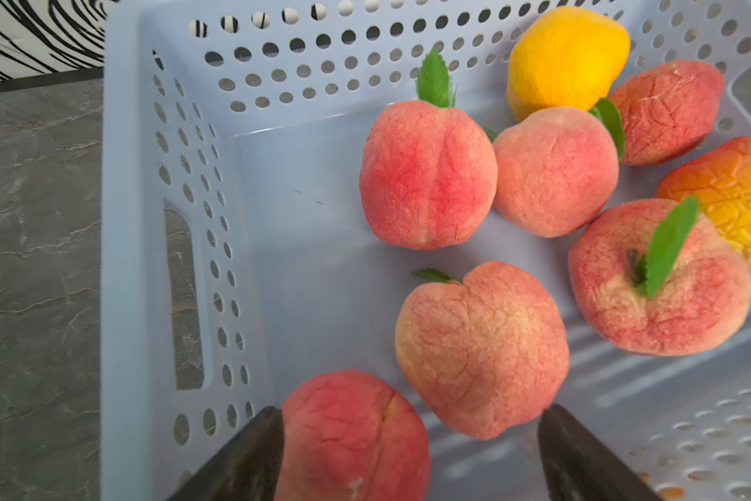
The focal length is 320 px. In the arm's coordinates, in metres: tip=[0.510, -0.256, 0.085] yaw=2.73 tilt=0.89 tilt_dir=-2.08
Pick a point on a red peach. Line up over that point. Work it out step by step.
Red peach: at (352, 443)
Where the gripper would land: (403, 413)
Error right in the picture ≈ -0.018 m
Error up in the picture ≈ -0.008 m
Picture right, in the arm's axes = (cos(yaw), sin(yaw)) = (cos(2.73), sin(2.73)) = (-0.916, 0.400)
Picture up, in the arm's axes = (-sin(yaw), cos(yaw)) = (-0.400, -0.916)
Move = error right · picture right + error up · picture up = -0.018 · (-0.916, 0.400) + (-0.008) · (-0.400, -0.916) = (0.020, 0.000) m
New position = tip + move = (0.510, -0.256) + (0.020, 0.000) = (0.530, -0.256) m
Distance to move = √(0.020² + 0.000²) = 0.02000 m
Lined up to begin with (within 0.02 m)? 0.02000 ≥ 0.02, so no
